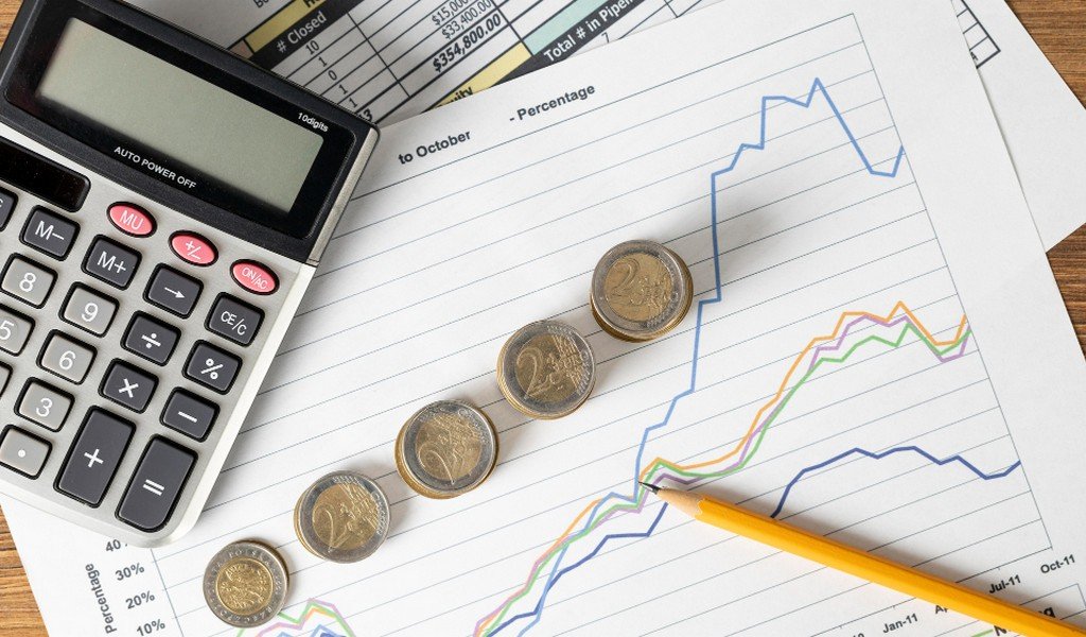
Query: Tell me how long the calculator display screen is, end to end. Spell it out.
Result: Sixty-nine millimetres
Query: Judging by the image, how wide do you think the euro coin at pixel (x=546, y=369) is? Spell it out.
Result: Twenty-six millimetres
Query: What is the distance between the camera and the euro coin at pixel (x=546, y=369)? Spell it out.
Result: Three hundred twenty millimetres
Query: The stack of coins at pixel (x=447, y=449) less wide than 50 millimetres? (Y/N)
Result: Y
